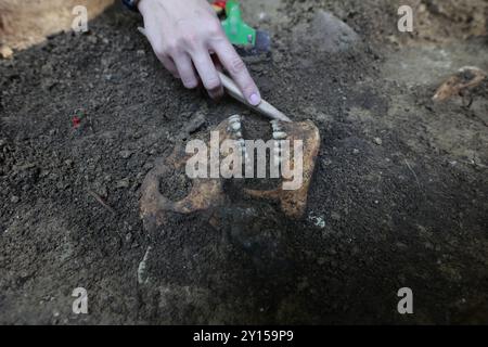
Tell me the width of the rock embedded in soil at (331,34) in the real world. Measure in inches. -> That'd be about 2.6 inches.
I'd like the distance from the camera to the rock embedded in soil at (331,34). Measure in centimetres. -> Somewhere near 88.2 centimetres.
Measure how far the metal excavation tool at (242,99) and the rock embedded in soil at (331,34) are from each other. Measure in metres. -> Roughly 0.194 metres in a straight line.
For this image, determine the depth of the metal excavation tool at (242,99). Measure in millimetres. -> Approximately 768 millimetres.
